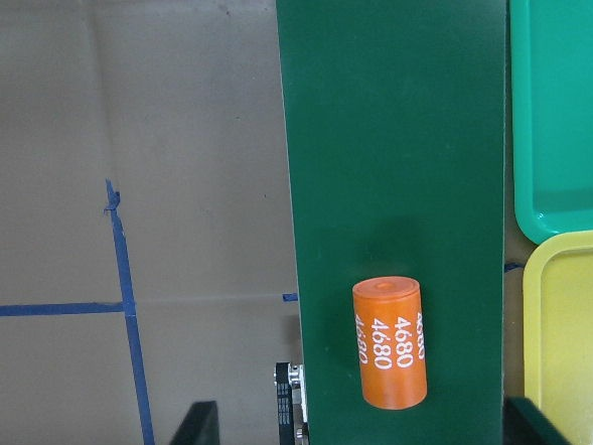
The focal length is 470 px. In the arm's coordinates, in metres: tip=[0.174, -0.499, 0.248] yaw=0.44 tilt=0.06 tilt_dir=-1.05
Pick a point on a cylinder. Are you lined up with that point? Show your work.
Cylinder: at (386, 301)
Where the gripper would land: (340, 284)
Gap right in the image ≈ 0.028 m
Gap up in the image ≈ -0.002 m
Image right, in the arm's axes = (cos(yaw), sin(yaw)) = (cos(0.44), sin(0.44)) = (0.905, 0.426)
Image up, in the arm's axes = (-sin(yaw), cos(yaw)) = (-0.426, 0.905)
Move = gap right · image right + gap up · image up = 0.028 · (0.905, 0.426) + (-0.002) · (-0.426, 0.905) = (0.026, 0.010) m
New position = tip + move = (0.174, -0.499) + (0.026, 0.010) = (0.200, -0.489) m
Distance to move = √(0.026² + 0.010²) = 0.028 m
Lined up (within 0.02 m)? 0.028 ≥ 0.02, so no
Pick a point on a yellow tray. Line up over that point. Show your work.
Yellow tray: at (585, 276)
Where the gripper would land: (340, 284)
Gap right in the image ≈ 0.214 m
Gap up in the image ≈ -0.015 m
Image right, in the arm's axes = (cos(yaw), sin(yaw)) = (cos(0.44), sin(0.44)) = (0.905, 0.426)
Image up, in the arm's axes = (-sin(yaw), cos(yaw)) = (-0.426, 0.905)
Move = gap right · image right + gap up · image up = 0.214 · (0.905, 0.426) + (-0.015) · (-0.426, 0.905) = (0.200, 0.078) m
New position = tip + move = (0.174, -0.499) + (0.200, 0.078) = (0.374, -0.421) m
Distance to move = √(0.200² + 0.078²) = 0.215 m
Already lined up (within 0.02 m)? 0.215 ≥ 0.02, so no
